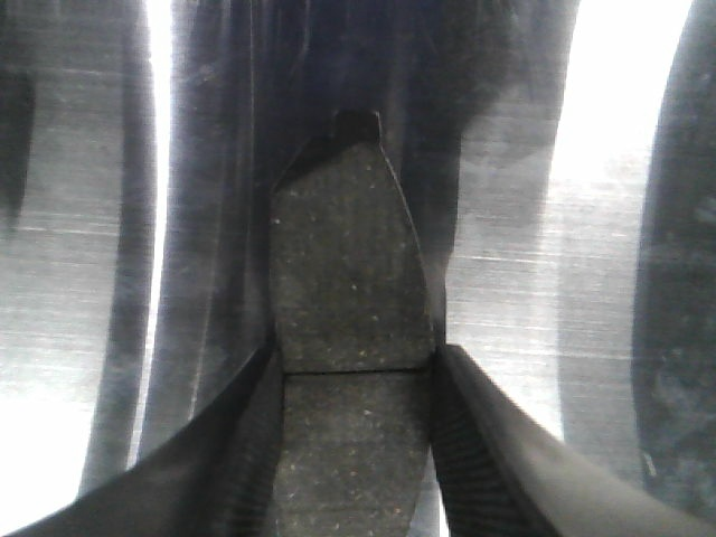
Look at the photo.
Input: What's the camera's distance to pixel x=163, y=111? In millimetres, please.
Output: about 129 mm
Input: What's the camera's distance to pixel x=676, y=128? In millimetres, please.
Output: about 130 mm
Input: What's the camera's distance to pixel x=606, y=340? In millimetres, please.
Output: about 139 mm
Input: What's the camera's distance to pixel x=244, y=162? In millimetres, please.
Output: about 130 mm
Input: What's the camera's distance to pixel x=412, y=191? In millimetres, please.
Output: about 131 mm
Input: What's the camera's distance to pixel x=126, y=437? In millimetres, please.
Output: about 143 mm
